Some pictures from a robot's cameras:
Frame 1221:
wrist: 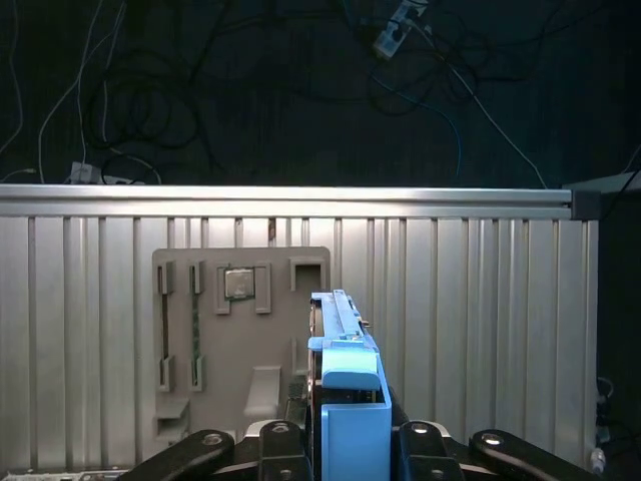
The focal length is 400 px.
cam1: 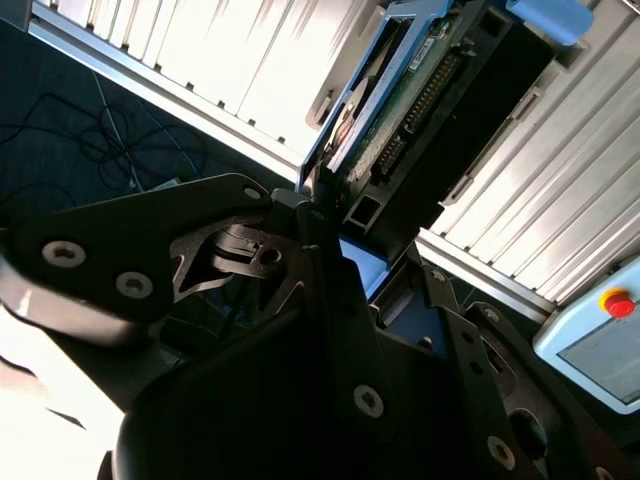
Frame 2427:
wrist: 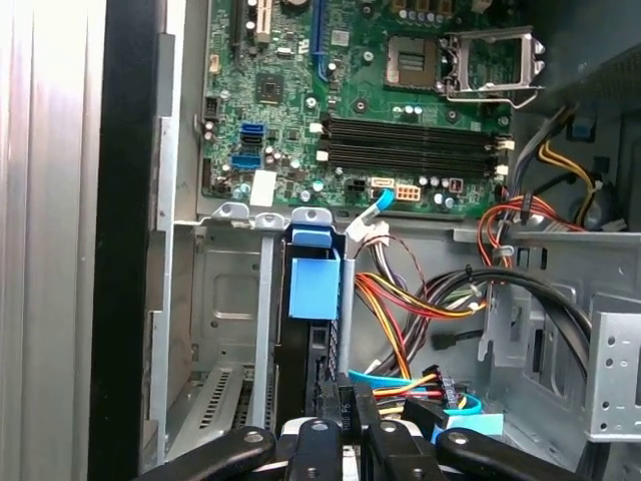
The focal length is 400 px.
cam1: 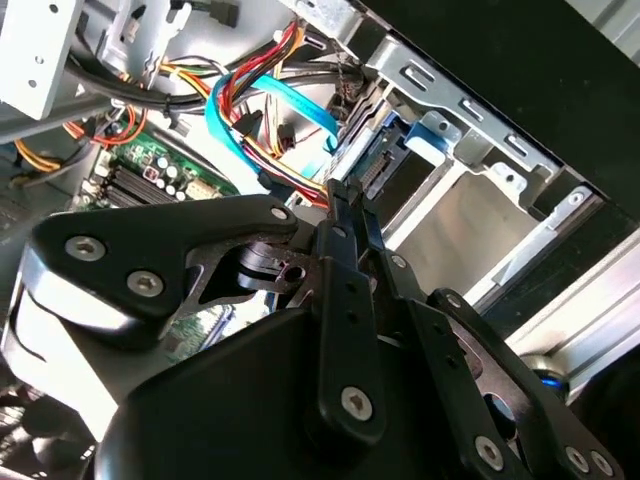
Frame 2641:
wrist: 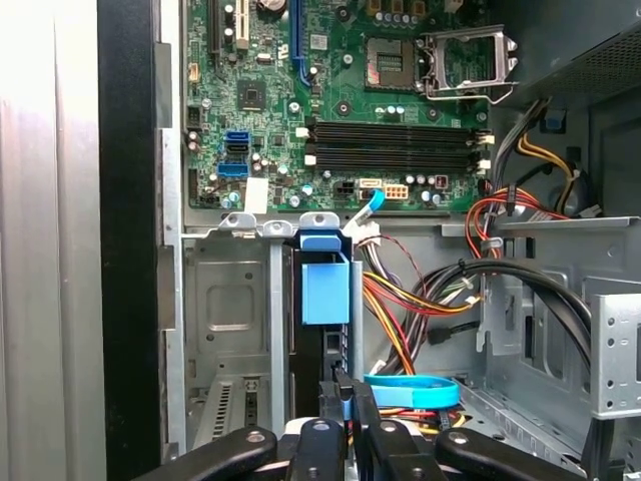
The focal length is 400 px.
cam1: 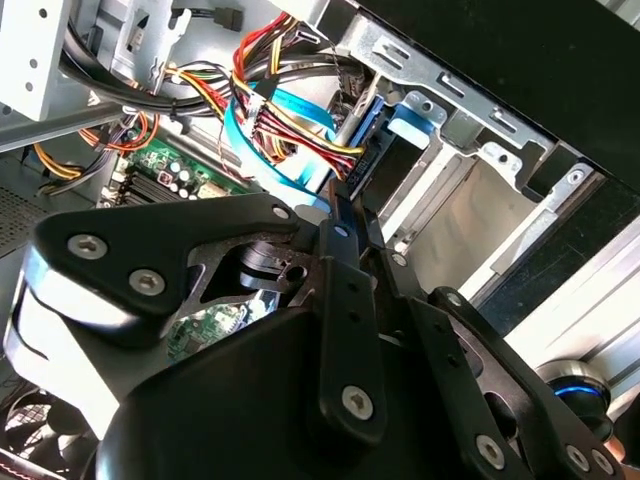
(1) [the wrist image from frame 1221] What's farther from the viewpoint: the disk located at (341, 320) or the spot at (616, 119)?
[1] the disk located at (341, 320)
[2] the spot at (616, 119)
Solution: 2
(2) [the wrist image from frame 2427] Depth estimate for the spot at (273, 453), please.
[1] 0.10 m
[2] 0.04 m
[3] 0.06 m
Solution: 1
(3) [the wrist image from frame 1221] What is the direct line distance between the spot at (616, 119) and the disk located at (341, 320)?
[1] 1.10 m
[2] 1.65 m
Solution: 2
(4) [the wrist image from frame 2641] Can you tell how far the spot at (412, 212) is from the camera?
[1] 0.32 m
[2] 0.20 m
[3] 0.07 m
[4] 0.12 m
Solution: 1
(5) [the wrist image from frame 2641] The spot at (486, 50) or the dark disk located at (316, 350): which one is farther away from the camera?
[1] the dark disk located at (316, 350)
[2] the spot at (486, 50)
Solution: 2
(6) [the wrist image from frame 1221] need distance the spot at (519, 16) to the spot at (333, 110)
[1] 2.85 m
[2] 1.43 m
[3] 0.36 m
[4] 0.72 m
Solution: 4
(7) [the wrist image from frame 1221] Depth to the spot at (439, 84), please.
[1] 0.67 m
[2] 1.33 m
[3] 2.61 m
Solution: 2
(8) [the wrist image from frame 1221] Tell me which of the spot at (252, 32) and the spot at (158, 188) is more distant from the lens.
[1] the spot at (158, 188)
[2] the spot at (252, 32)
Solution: 2
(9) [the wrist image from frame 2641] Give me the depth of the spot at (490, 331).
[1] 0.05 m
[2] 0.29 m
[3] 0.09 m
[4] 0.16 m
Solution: 2
